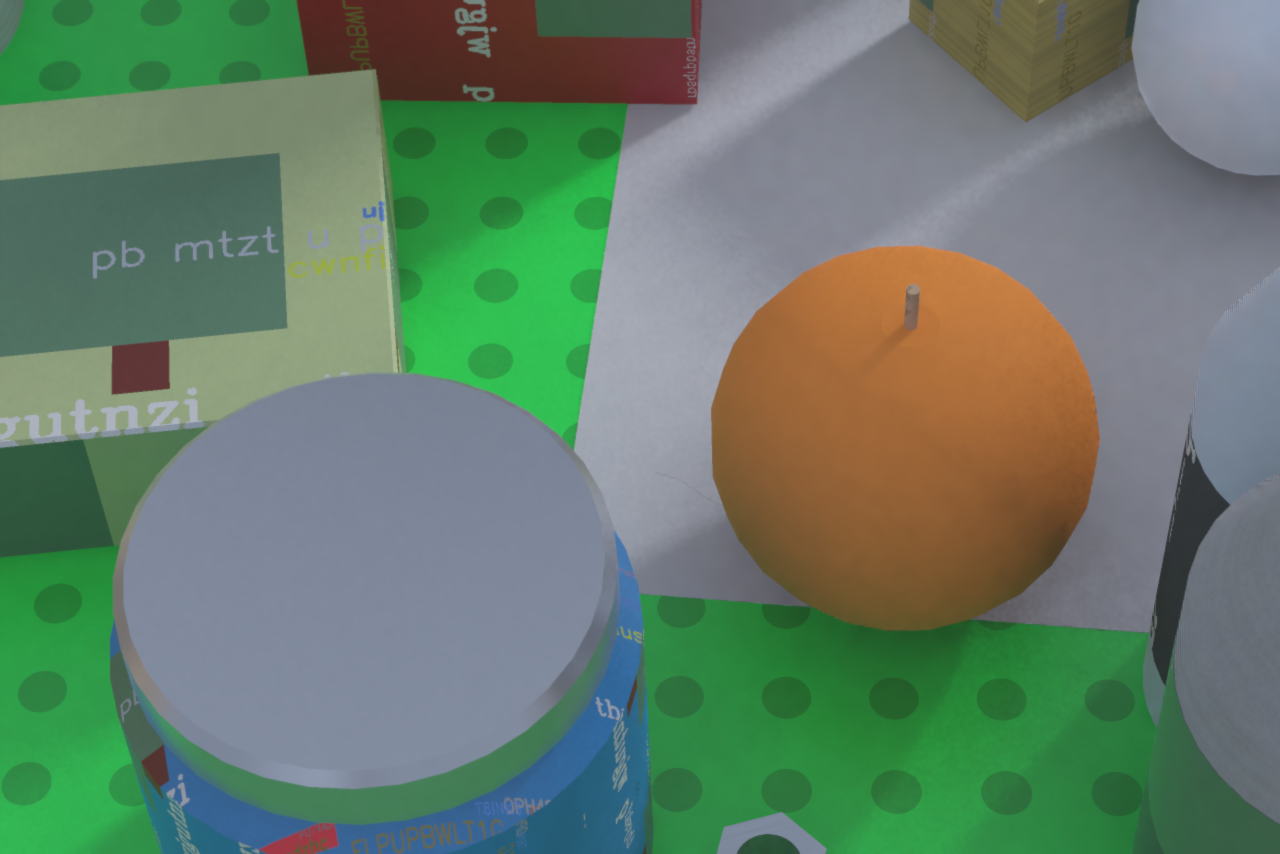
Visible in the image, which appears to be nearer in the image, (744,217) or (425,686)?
(425,686)

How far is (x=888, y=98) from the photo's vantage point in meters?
0.68

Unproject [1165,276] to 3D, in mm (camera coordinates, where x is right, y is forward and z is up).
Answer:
(112, 643, 32)

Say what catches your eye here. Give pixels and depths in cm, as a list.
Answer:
- jar [382, 633]: 47.9 cm

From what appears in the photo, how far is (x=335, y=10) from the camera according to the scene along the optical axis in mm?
658

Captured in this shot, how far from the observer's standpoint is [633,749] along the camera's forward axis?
19.99 inches

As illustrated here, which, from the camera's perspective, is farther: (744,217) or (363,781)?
(744,217)

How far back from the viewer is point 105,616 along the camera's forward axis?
59.8 cm

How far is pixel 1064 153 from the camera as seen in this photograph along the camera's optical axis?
665mm

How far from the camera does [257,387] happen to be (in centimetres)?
58.5

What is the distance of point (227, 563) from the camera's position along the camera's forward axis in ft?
1.60

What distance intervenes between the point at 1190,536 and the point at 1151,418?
9.6 cm

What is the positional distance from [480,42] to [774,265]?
83 mm

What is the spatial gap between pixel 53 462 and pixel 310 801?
141 millimetres

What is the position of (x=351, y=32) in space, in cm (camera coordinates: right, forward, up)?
(-6.3, 66.3, 8.7)

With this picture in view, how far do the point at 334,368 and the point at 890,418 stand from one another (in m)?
0.11

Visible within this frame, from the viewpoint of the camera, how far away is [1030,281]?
2.111 ft
